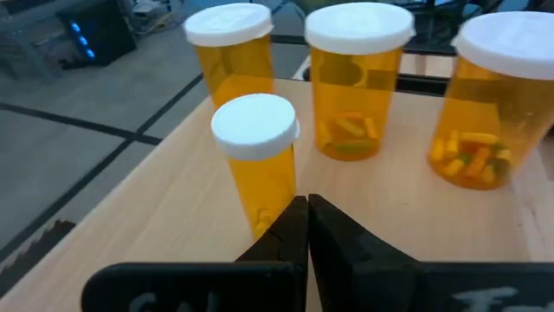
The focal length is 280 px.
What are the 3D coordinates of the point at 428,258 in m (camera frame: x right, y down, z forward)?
(0.059, 0.040, 0.111)

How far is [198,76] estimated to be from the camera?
2366mm

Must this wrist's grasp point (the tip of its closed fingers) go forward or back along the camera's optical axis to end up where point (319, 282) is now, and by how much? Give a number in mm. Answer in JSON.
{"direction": "back", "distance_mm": 23}

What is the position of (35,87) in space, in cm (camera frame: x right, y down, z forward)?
(-221.4, -64.3, 251.7)

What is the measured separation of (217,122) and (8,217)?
6.484ft

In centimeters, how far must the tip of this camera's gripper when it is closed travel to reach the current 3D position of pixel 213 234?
4.7

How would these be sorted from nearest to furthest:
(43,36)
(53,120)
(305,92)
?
1. (305,92)
2. (53,120)
3. (43,36)

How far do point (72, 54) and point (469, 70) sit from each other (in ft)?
11.447

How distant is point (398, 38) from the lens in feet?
0.360

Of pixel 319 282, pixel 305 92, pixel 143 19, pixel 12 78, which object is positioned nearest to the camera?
pixel 319 282

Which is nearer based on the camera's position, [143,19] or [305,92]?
[305,92]

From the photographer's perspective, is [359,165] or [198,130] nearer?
[359,165]

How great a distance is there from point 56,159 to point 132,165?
553 millimetres

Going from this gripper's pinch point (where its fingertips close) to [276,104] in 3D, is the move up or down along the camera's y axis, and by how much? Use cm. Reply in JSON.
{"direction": "up", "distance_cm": 3.7}

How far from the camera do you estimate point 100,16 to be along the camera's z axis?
8.446 feet

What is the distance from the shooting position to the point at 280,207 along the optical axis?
10.7 cm

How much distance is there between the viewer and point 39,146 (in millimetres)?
1873

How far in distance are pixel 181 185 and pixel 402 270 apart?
13.3cm

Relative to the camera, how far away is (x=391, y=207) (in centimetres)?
12.9

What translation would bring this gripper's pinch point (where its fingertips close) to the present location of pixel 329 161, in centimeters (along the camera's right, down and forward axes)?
(1.7, -1.8, 4.5)

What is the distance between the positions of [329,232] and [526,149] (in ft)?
0.344

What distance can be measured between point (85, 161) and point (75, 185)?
0.199 meters

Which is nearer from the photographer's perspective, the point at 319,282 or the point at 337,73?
the point at 319,282

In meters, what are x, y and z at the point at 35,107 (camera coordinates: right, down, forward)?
(-1.995, -0.415, 2.259)

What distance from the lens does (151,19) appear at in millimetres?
3258

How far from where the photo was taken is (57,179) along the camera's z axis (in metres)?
1.617

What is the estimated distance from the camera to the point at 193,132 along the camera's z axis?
18.6 centimetres
